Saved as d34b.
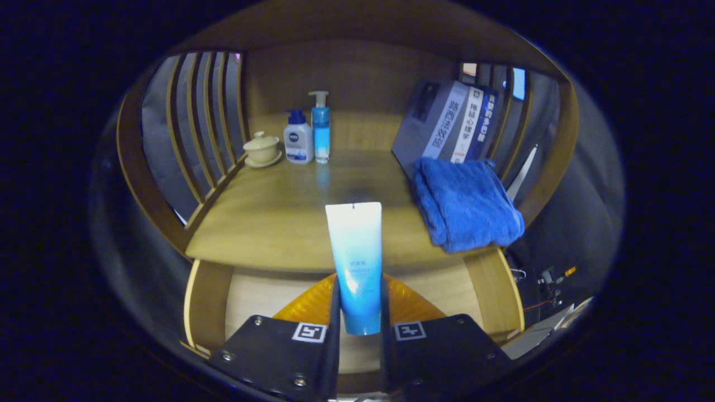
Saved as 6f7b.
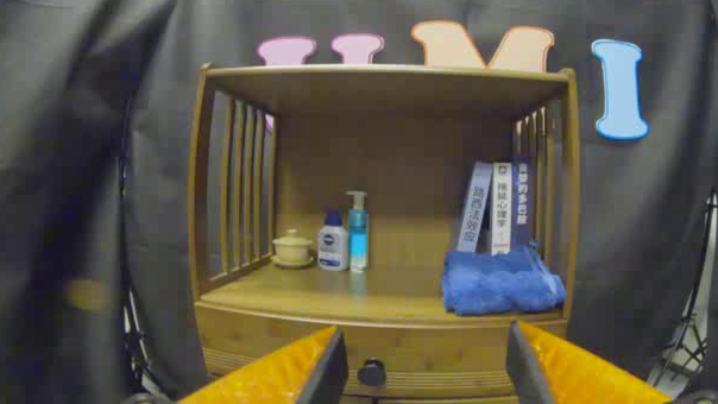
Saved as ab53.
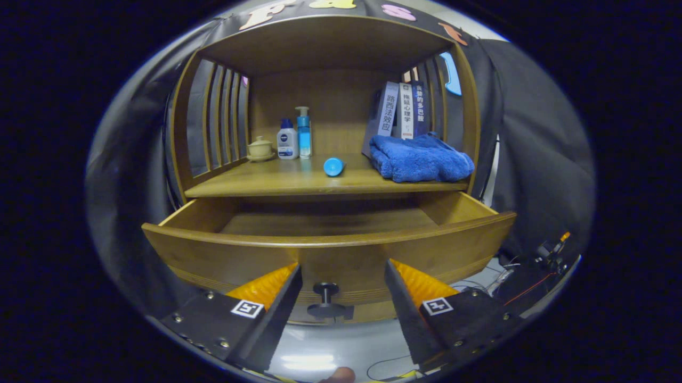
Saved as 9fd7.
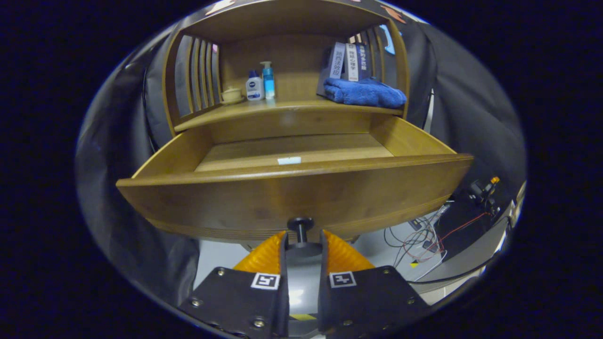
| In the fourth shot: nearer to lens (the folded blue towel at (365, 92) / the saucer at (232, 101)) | The folded blue towel |
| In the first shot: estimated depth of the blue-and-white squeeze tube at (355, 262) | 4.3 inches |
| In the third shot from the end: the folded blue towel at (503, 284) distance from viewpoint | 19.5 inches |
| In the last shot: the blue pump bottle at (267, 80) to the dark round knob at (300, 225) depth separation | 11.2 inches |
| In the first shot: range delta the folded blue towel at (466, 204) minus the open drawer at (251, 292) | -1.3 inches |
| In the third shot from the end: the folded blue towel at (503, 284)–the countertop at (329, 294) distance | 10.9 inches |
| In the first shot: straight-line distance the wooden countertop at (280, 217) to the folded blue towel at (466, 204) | 10.5 inches |
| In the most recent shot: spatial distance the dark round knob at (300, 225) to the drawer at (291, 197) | 1.6 inches |
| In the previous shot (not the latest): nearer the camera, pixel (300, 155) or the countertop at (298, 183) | The countertop at (298, 183) |
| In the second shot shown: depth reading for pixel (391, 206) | 34.1 inches |
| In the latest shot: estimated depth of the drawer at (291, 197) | 5.0 inches |
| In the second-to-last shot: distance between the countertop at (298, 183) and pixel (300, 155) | 10.7 inches |
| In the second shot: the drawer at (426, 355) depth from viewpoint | 19.3 inches |
